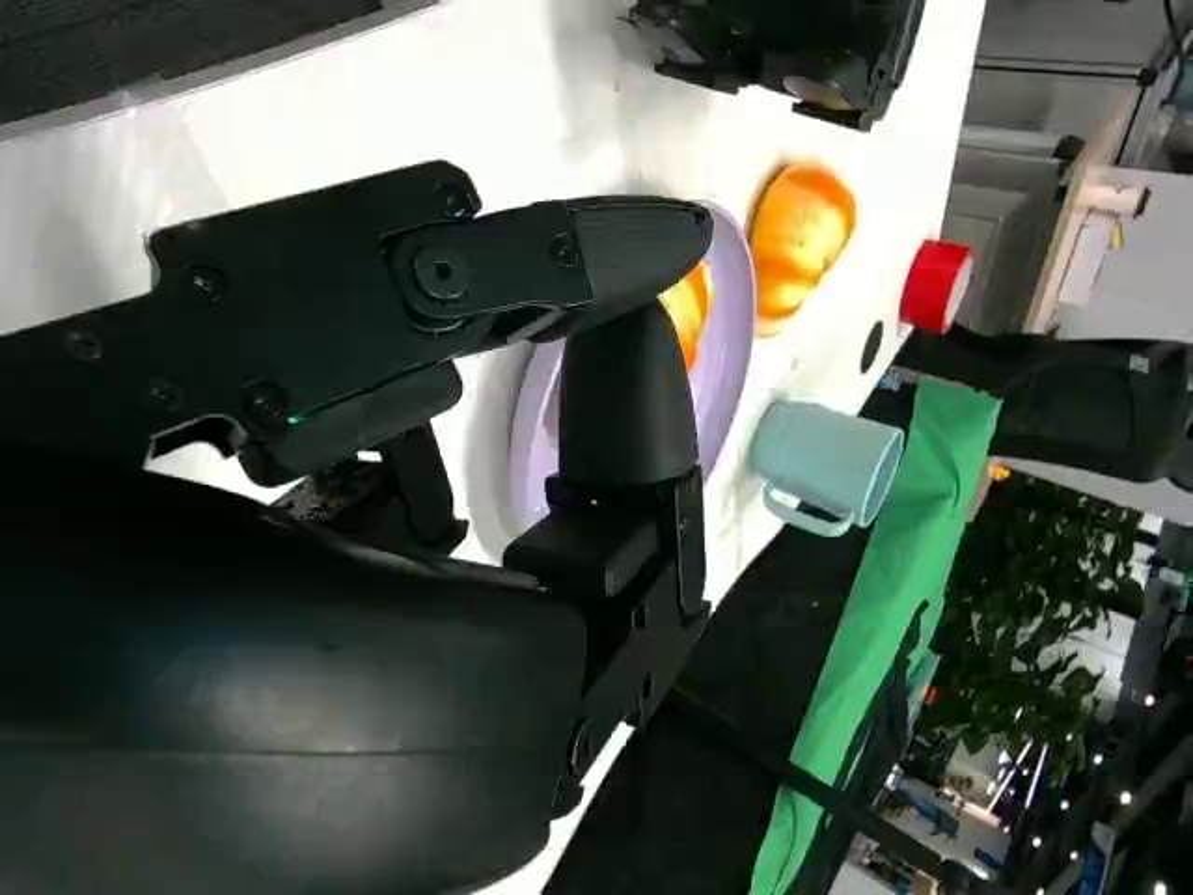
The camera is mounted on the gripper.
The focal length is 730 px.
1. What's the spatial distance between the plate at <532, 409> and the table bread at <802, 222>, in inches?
About 8.8 in.
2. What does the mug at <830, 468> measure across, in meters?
Around 0.113 m across.
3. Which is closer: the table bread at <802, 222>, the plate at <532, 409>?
The plate, it seems.
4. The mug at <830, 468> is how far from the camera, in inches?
It's 20.7 in away.
